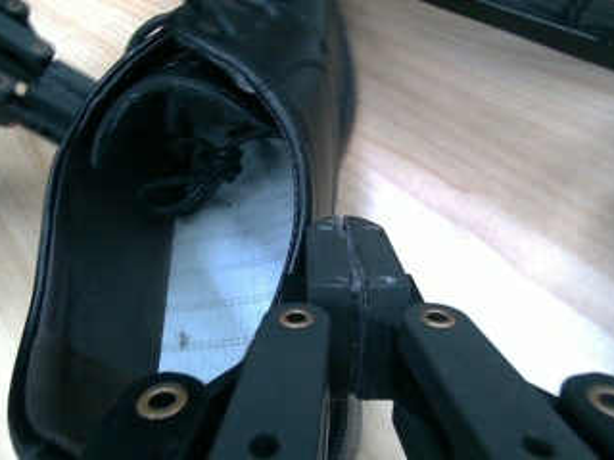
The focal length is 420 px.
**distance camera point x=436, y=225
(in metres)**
0.18

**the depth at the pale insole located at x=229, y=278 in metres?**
0.20

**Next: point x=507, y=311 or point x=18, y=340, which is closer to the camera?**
point x=507, y=311

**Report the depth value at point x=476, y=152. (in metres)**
0.19

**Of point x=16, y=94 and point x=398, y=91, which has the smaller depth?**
point x=16, y=94

